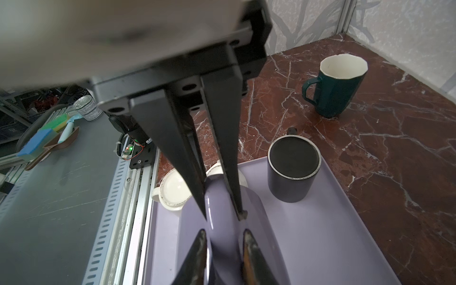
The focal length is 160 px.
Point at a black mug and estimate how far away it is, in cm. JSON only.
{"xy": [293, 168], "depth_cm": 24.7}
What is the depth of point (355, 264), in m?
0.240
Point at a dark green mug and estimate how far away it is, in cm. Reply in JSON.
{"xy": [340, 89], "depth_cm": 32.9}
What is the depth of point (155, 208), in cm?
35.8
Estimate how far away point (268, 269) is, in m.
0.064
